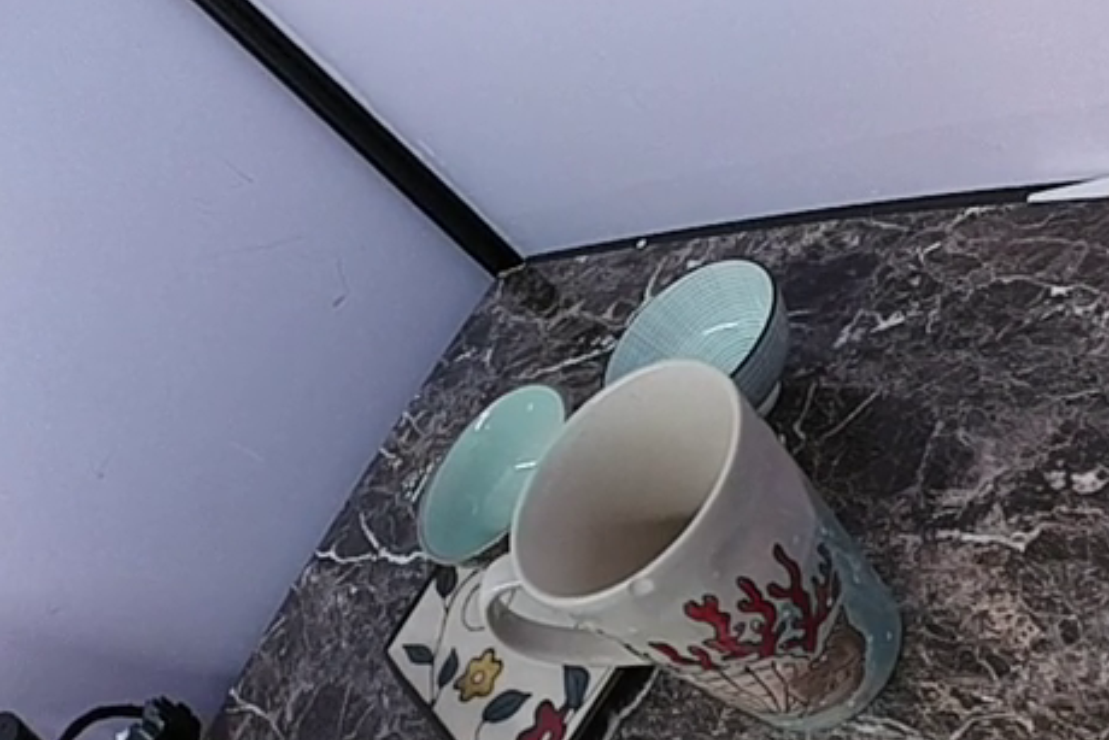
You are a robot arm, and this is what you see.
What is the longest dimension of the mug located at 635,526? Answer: 13.3 centimeters
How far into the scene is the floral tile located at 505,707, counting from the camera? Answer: 42.7 centimeters
